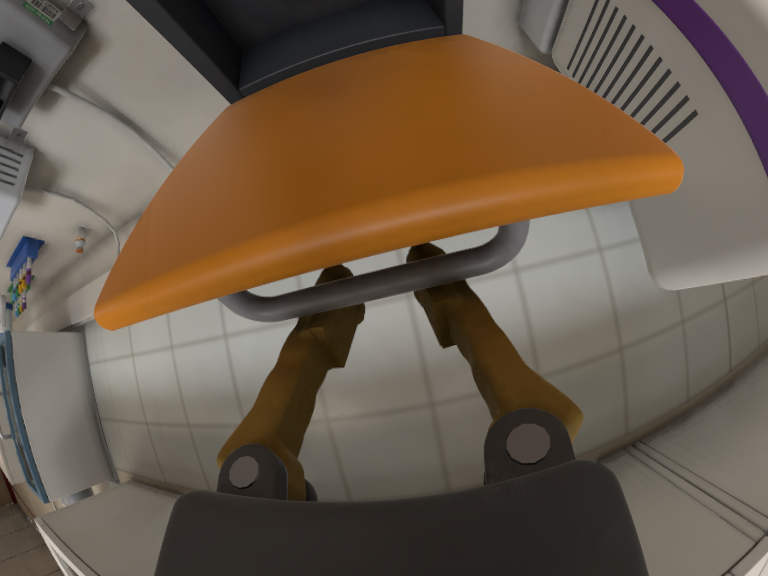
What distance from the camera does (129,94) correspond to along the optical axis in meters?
0.228

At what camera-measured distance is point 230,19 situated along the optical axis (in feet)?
0.516

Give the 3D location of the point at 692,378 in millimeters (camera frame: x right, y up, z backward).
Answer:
(534, -157, -308)

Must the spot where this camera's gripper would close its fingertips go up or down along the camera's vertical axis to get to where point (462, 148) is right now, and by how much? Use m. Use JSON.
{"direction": "up", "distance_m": 0.029}

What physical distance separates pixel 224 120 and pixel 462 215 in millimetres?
177

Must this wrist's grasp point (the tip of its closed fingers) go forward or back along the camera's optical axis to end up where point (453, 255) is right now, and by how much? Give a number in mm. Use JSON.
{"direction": "back", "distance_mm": 37}

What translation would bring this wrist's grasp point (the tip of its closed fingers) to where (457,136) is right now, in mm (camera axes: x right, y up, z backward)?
(18, 35, 69)

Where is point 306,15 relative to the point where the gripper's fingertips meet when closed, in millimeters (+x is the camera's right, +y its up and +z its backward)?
(-67, 233, -43)

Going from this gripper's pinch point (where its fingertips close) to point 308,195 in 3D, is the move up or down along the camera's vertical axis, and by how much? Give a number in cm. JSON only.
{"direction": "up", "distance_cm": 1.9}

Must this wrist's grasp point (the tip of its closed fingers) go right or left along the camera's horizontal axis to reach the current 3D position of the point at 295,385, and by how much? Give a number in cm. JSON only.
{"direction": "left", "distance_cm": 2.8}

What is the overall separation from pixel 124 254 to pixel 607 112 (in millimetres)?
175

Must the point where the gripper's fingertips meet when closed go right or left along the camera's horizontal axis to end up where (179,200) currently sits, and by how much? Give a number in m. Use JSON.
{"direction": "left", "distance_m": 0.079}

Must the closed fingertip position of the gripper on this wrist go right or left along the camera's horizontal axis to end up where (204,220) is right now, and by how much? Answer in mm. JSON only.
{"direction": "left", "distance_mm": 53}

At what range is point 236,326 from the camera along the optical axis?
1.452 feet

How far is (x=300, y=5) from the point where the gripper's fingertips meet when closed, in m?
0.246

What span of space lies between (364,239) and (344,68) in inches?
5.97

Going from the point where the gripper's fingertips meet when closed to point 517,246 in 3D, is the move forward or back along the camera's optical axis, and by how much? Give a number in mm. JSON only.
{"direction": "back", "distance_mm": 47}

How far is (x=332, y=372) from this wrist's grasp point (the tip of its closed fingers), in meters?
0.309

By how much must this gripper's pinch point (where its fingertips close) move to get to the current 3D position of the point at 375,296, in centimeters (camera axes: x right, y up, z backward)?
(-0.3, -0.6, 3.3)

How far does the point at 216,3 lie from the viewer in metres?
0.136
